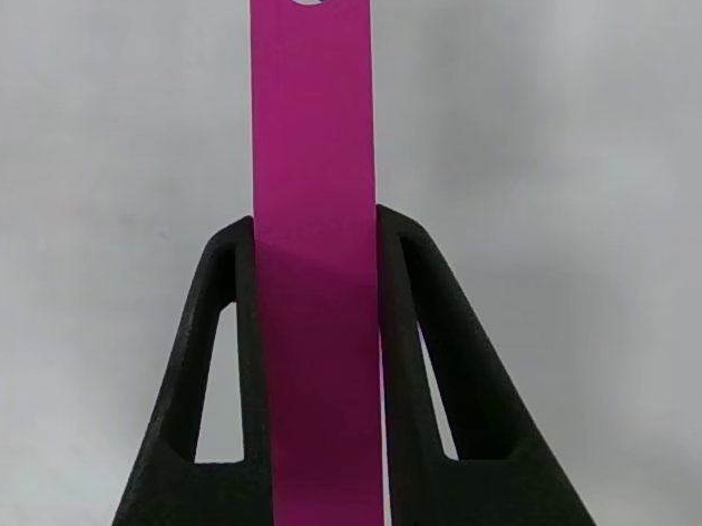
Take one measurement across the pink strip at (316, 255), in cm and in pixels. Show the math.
True span ≈ 2.0 cm
Opposite edges: (255, 258), (377, 254)
Span in pixels = √((377 − 255)² + (258 − 254)²) = 122 px
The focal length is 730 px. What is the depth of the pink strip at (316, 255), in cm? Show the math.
Distance = focal length × true span / span in pixels = 730 × 2.0 / 122 = 12.0 cm
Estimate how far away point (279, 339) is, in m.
0.119
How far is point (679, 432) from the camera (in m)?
0.167
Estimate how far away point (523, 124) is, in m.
0.174
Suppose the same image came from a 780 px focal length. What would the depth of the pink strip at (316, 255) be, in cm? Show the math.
Distance = focal length × true span / span in pixels = 780 × 2.0 / 122 = 12.8 cm
